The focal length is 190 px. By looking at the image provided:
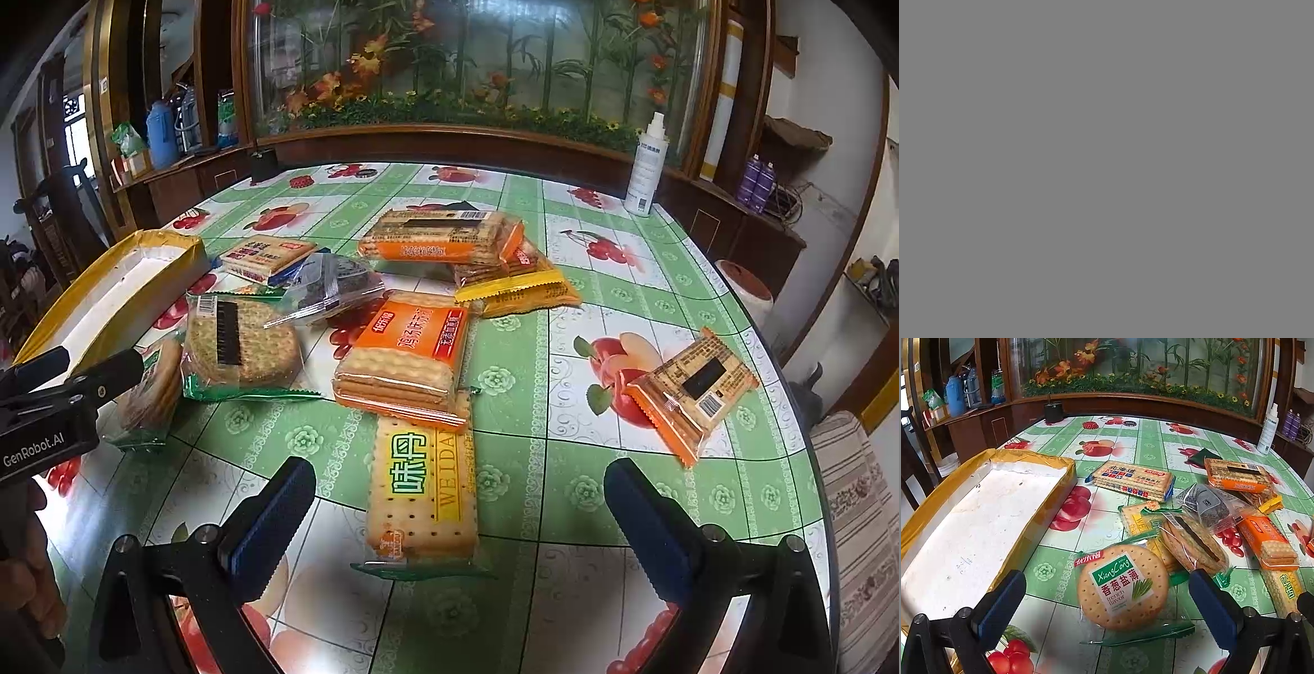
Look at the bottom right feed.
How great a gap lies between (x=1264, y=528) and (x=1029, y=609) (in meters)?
0.272

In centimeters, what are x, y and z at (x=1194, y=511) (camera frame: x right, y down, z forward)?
(10.6, 0.5, 21.9)

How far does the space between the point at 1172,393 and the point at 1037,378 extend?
3.019 ft

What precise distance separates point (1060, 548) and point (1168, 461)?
0.866ft

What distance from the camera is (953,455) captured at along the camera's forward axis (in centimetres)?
141.0

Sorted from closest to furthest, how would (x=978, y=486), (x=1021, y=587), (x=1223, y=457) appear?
(x=1021, y=587), (x=978, y=486), (x=1223, y=457)

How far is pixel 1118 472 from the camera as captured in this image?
275 mm

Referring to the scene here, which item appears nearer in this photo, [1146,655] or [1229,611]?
[1229,611]

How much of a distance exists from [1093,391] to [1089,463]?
3.346 ft

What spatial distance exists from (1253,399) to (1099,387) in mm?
1112

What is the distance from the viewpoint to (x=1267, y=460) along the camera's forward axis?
41.8 cm

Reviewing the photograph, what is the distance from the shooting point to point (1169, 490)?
0.248 m

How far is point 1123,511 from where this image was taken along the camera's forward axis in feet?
0.735

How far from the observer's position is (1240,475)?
22.8 cm

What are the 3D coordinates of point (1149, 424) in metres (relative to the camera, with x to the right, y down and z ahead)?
(0.122, -0.239, 0.522)

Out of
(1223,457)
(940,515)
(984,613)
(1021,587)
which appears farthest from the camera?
(1223,457)

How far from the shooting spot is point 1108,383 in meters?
1.086

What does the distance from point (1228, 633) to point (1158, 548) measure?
0.118 metres

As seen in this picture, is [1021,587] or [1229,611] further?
[1021,587]

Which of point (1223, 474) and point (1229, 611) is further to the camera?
point (1223, 474)

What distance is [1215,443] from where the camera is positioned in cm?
45.0

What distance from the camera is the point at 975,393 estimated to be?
1.073m

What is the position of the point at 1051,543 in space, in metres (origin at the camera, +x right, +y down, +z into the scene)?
(-0.061, 0.041, 0.204)
